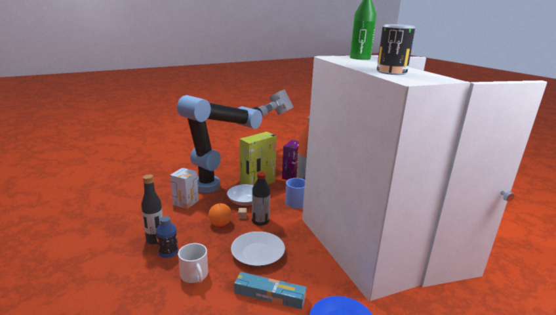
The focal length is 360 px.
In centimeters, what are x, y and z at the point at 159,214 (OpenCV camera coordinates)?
(-37.6, 18.2, 114.3)

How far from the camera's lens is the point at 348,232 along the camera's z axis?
3.390ft

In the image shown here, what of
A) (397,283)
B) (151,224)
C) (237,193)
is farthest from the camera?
(237,193)

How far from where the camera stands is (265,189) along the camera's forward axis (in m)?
1.239

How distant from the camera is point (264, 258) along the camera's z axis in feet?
3.670

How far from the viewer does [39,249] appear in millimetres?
1125

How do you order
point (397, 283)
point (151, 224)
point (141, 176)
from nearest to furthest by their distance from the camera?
point (397, 283) → point (151, 224) → point (141, 176)

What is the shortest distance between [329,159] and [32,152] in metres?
1.556

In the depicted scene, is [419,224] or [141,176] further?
[141,176]

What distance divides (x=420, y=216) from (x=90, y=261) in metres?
0.958

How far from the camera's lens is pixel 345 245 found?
105.9cm

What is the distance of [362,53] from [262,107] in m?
0.707

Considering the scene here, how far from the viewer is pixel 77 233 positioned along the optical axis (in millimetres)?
1205

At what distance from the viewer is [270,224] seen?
129.7 centimetres

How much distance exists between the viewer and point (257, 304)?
0.954 metres

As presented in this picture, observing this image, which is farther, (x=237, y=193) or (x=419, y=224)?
(x=237, y=193)

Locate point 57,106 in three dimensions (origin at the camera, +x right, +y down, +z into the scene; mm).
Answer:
(-1554, -358, 2533)

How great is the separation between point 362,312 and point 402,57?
64.1 centimetres

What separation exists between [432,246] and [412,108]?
422mm

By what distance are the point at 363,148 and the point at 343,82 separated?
7.50 inches

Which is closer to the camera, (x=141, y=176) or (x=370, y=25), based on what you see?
(x=370, y=25)

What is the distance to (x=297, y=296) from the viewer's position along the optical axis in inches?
36.77

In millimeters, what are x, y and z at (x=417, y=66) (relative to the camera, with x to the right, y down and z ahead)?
(456, -297, 1177)
